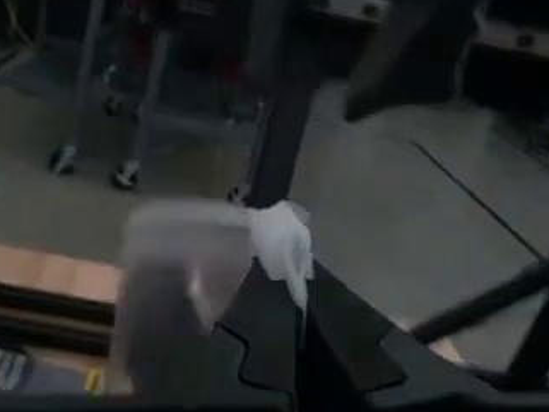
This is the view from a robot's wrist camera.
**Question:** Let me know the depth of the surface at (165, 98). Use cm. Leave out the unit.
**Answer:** 294.9

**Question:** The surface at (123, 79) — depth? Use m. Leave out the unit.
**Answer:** 3.650

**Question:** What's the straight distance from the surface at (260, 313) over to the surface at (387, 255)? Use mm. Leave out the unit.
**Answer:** 2903

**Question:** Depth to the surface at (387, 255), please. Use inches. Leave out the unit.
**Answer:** 114.7

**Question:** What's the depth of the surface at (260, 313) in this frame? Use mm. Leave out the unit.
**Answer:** 79

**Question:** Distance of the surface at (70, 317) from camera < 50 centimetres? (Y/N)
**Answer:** N

